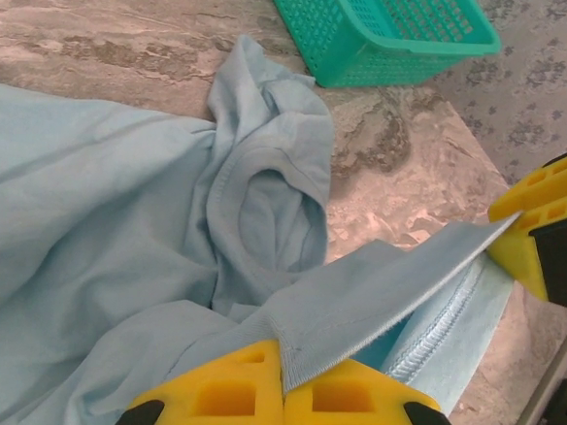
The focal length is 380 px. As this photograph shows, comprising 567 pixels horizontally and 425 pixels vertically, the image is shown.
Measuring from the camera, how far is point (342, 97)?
46.2 cm

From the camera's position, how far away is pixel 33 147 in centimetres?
27.1

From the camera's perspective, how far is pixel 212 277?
27.3cm

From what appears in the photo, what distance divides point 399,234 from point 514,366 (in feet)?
0.620

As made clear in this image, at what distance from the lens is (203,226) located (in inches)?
11.56

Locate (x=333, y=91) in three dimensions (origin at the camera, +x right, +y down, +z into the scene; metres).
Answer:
(0.060, -0.145, 0.460)

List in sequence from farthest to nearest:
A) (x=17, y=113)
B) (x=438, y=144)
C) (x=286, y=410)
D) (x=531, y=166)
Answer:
1. (x=531, y=166)
2. (x=438, y=144)
3. (x=17, y=113)
4. (x=286, y=410)

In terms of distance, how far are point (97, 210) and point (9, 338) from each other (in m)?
0.090

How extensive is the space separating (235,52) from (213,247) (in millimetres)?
193

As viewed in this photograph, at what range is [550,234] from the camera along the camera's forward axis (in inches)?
6.04

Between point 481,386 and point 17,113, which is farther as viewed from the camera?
point 481,386

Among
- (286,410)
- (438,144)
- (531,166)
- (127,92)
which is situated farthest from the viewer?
(531,166)

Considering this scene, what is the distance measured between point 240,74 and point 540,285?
27.6 cm

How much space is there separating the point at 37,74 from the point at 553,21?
0.613m

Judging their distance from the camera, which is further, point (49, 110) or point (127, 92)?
point (127, 92)

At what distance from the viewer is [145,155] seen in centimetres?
26.9

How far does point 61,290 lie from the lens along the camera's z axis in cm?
22.9

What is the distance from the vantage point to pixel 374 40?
34.7 centimetres

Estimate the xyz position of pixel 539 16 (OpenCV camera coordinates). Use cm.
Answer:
(34.7, -26.6, 52.2)

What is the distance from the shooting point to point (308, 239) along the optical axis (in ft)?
1.118

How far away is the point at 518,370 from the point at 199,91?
0.443 metres

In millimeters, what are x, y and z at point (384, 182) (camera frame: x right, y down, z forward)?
(115, -33, 434)
